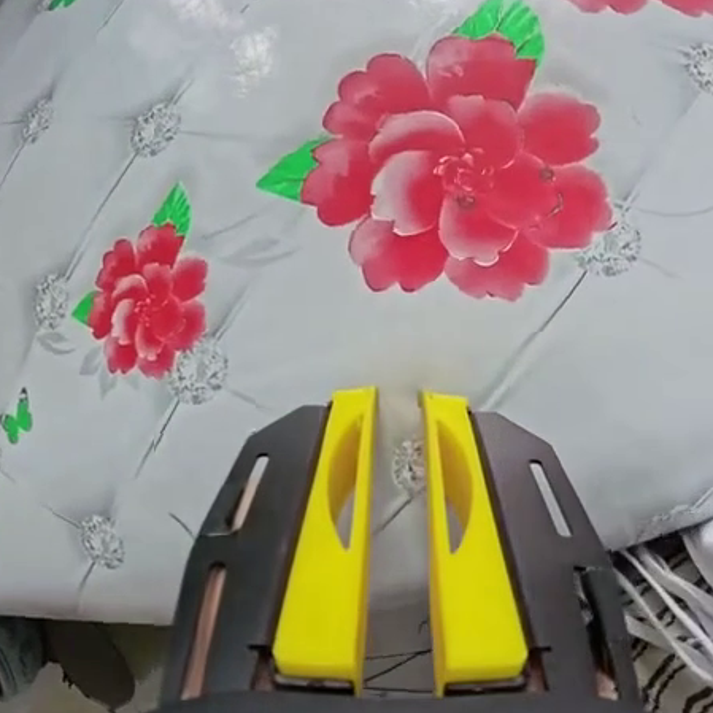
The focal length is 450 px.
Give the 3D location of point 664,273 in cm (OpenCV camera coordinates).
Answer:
(13.0, -3.8, 16.1)

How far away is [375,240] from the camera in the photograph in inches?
7.67

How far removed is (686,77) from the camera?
15.8cm

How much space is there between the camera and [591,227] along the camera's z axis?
0.17 meters

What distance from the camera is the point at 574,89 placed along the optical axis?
0.17m

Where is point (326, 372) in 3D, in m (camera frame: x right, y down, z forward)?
(-0.013, 0.007, 0.197)

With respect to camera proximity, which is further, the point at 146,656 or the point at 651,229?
the point at 146,656

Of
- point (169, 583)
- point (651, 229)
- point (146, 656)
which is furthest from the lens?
point (146, 656)

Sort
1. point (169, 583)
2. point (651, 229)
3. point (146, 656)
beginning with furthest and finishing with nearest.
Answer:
point (146, 656) > point (169, 583) > point (651, 229)

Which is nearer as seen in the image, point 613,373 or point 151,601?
point 613,373

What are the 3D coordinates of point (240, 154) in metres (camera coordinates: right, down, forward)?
(-0.060, -0.102, 0.213)

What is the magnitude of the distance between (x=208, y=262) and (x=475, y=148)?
13.7 cm

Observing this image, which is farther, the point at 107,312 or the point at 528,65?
the point at 107,312

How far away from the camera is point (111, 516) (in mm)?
224

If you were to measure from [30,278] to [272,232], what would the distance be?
0.18 metres

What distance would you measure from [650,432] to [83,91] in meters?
0.38

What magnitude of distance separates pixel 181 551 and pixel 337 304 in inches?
5.92

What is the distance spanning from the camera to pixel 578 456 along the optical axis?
0.17 metres

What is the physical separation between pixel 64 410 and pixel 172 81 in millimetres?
199

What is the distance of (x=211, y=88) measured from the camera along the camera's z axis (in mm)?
218

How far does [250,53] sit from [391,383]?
194 millimetres

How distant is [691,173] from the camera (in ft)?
0.52

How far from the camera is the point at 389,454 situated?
186 mm
